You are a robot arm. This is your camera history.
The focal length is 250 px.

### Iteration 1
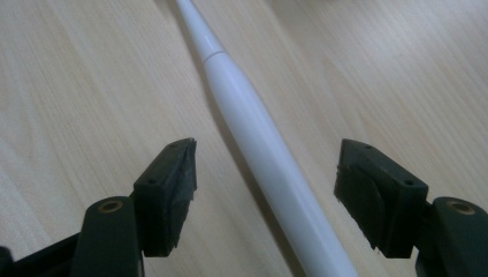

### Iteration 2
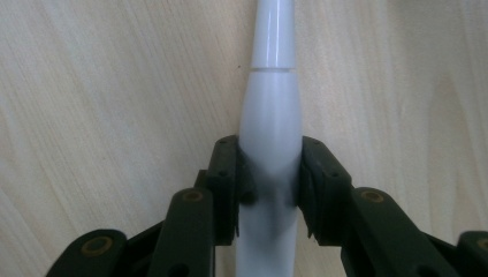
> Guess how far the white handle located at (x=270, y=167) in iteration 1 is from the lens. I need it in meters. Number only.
0.141
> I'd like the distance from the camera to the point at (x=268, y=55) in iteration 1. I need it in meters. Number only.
0.180

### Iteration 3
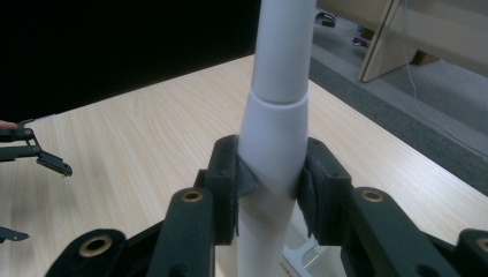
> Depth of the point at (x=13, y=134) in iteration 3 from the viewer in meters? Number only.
0.282
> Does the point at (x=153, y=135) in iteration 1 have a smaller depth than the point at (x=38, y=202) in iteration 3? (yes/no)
yes

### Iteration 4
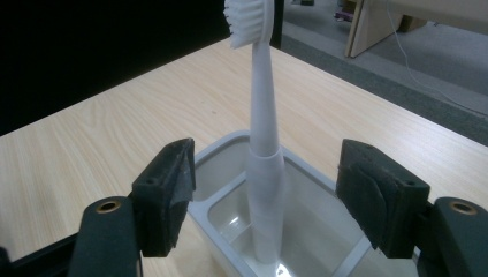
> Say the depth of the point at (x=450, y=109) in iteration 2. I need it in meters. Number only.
0.113
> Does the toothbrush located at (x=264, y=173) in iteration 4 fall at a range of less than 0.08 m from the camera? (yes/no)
no
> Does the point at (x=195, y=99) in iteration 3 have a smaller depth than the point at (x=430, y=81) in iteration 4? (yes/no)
yes
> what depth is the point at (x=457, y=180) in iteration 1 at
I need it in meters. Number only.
0.194
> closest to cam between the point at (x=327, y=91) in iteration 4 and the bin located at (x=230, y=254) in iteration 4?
bin located at (x=230, y=254) in iteration 4
